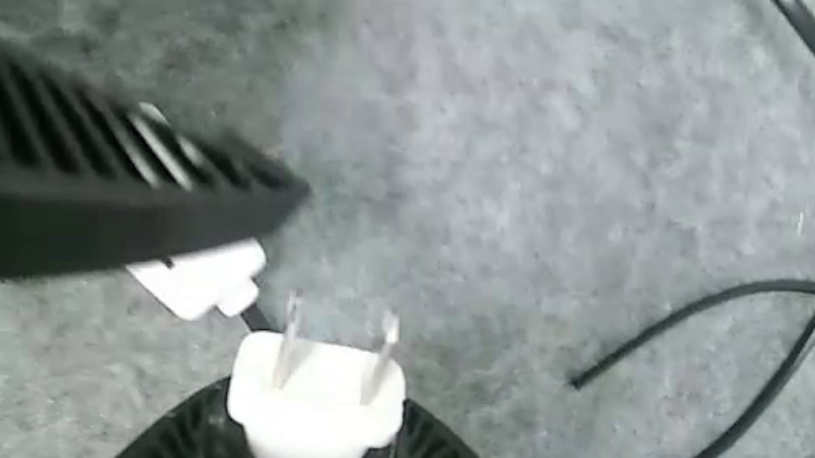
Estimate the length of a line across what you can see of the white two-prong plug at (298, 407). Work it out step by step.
Real size ~ 2.7 cm
Edge pixels: (227, 396), (400, 425)
Size in the image = sqrt((400 - 227)**2 + (425 - 396)**2) = 175 px
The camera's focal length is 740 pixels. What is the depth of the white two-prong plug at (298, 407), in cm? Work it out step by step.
Distance from the camera = focal length * real size / size in the image = 740 * 2.7 / 175 = 11.4 cm
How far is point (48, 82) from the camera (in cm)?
7.4
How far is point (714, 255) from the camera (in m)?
0.239
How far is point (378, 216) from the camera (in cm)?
21.2
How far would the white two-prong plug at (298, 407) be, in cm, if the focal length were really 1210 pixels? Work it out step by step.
Distance from the camera = focal length * real size / size in the image = 1210 * 2.7 / 175 = 18.7 cm
